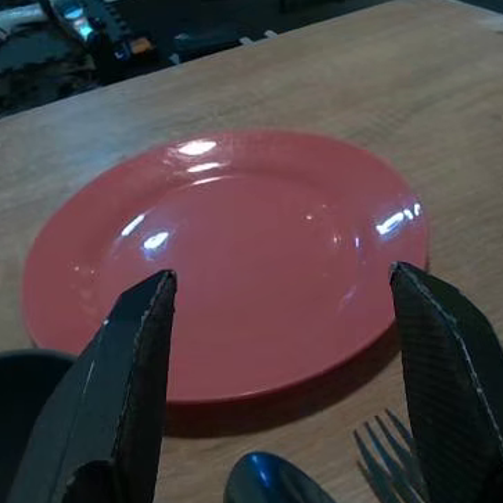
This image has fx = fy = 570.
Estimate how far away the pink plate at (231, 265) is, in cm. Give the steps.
Physical size: about 19.6 cm
Opposite edges: (23, 311), (424, 224)
Apparent size = sqrt((424 - 23)^2 + (311 - 224)^2) = 410 px
Distance = focal length * physical size / apparent size = 570 * 19.6 / 410 = 27.2 cm
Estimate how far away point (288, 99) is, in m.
0.432
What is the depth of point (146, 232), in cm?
31.3
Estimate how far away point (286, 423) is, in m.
0.209
